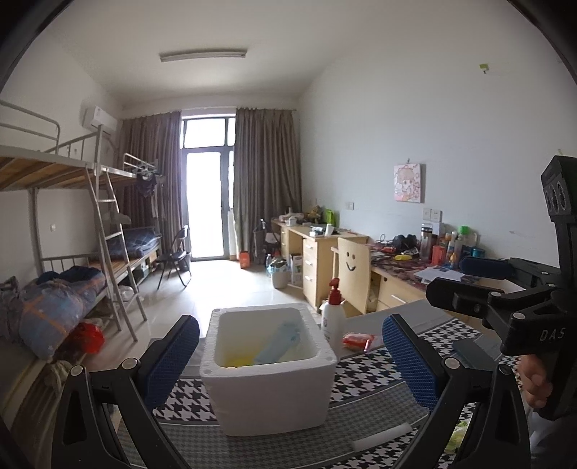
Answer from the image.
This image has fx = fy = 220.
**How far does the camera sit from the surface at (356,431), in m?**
0.265 meters.

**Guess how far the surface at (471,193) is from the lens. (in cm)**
97.2 centimeters.

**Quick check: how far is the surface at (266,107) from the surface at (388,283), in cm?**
371.2 centimeters.

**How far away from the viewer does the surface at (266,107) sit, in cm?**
337.9 centimeters.

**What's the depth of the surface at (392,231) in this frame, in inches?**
68.5 inches.

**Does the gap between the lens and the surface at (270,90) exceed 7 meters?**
No.

